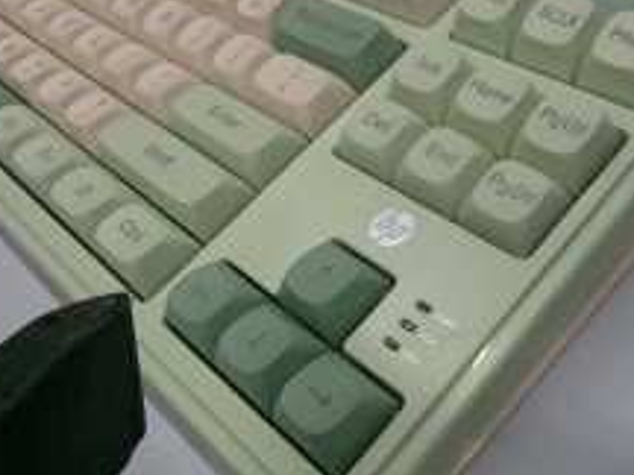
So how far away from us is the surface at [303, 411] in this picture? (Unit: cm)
~11.5 centimeters
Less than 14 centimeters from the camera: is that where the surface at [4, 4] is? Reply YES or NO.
NO
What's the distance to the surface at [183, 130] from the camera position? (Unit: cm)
~17.7 centimeters
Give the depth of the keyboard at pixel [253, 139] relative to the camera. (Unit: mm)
~162 millimeters
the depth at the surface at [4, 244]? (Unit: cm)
~21.0 centimeters
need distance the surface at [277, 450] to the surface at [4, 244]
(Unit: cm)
~13.3 centimeters
